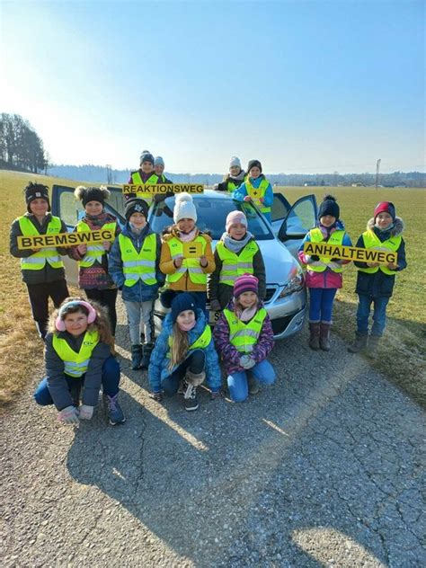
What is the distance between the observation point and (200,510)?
2.25 m

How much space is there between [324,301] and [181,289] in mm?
1819

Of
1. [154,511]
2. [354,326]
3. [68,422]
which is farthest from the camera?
[354,326]

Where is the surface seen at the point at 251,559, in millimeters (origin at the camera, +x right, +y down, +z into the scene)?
(211, 1524, 1976)

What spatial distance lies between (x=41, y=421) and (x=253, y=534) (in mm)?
1995

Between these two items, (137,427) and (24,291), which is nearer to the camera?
(137,427)

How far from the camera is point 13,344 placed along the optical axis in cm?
431

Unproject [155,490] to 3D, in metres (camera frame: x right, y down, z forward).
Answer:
(-0.39, 1.39, 2.40)

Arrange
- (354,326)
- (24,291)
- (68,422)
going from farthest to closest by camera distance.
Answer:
(24,291) → (354,326) → (68,422)

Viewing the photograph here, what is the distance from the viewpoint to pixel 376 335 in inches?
170

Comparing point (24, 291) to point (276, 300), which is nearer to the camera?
point (276, 300)

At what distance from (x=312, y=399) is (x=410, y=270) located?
672cm

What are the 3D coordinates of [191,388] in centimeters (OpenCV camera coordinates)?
(-20, 97, 330)

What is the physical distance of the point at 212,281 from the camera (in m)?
3.87

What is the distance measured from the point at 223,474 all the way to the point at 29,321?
3734mm

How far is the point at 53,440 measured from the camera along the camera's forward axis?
2.85 m

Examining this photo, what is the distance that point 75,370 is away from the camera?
296cm

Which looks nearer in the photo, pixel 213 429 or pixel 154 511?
pixel 154 511

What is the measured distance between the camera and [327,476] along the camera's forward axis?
2.53m

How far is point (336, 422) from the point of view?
3.10 m

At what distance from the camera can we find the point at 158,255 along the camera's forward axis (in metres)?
3.70

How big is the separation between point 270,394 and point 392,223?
7.65 feet

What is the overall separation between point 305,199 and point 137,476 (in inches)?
177
